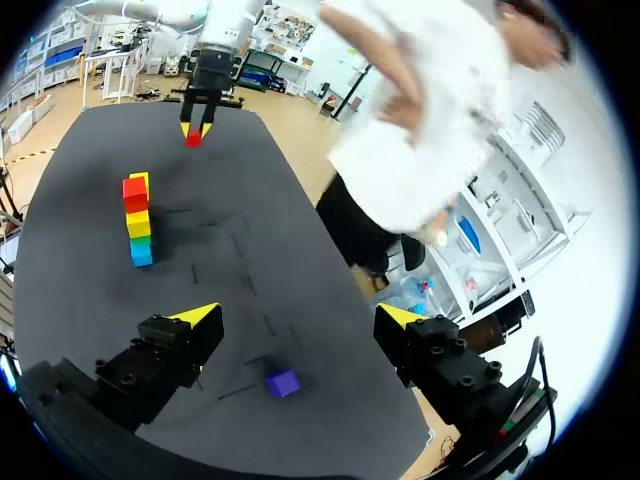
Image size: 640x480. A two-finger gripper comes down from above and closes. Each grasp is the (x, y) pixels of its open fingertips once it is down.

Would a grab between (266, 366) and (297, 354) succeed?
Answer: No

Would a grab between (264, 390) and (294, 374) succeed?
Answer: Yes

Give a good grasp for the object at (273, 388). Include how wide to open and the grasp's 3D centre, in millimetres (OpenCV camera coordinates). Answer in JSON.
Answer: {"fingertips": [[264, 362], [295, 400]], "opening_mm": 73, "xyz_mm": [-36, 204, 235]}

